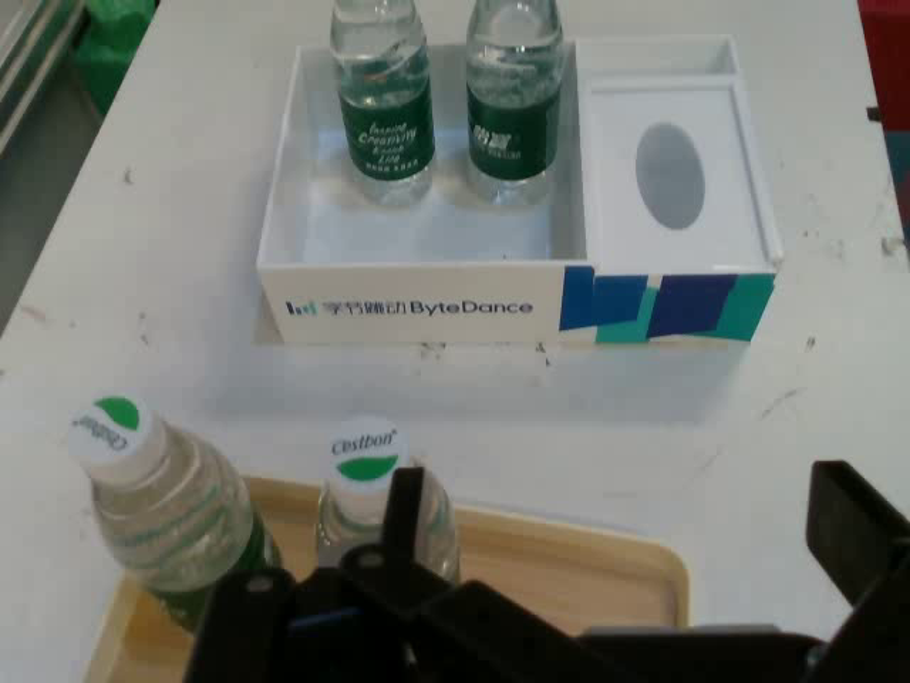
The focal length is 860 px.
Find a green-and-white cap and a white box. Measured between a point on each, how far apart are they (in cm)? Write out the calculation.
Green-and-white cap: at (118, 440), depth ≈ 31.2 cm
White box: at (586, 266), depth ≈ 48.8 cm
Gap across the image ≈ 21.1 cm
Depth gap = 48.8 − 31.2 = 17.6 cm
Distance = √(gap across the image² + depth gap²) = √(21.1² + 17.6²) = 27.5 cm
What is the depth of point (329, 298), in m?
0.52
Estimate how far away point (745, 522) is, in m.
0.48
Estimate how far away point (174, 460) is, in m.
0.34
